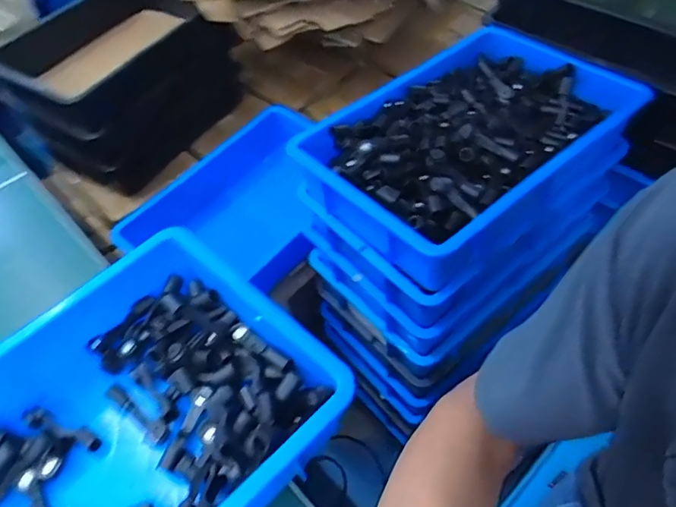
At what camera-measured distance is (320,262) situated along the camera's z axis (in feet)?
2.661

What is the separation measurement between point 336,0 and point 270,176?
356 mm

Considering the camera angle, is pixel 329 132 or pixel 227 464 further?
pixel 329 132

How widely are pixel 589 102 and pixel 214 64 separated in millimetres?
839

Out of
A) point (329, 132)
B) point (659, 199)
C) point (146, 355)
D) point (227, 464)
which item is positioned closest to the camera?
point (659, 199)

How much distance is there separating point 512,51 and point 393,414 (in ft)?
2.232

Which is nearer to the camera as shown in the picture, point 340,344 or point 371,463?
point 340,344

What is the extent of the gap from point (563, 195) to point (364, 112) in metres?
0.289

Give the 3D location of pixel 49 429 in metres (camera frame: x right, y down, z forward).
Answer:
(-0.276, 0.169, 0.491)

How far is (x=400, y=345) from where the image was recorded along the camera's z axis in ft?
2.406

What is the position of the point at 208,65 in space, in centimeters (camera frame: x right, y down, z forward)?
(-30.5, -44.2, 120.3)

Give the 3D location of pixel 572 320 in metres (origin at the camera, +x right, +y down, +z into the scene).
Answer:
(0.133, 0.038, 0.289)

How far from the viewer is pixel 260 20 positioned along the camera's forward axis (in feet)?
3.364

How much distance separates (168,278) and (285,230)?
1.660 feet

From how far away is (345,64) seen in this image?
1.231 meters

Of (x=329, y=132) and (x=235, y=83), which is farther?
(x=235, y=83)

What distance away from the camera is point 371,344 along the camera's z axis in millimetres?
840

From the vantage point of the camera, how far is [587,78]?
0.698 metres

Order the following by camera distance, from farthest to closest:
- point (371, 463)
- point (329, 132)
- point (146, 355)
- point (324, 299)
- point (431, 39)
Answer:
point (371, 463) > point (431, 39) > point (324, 299) > point (329, 132) > point (146, 355)

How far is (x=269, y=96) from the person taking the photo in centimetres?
130.3

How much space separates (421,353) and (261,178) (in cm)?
49.9

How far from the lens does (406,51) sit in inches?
44.89

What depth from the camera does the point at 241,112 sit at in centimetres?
132.4
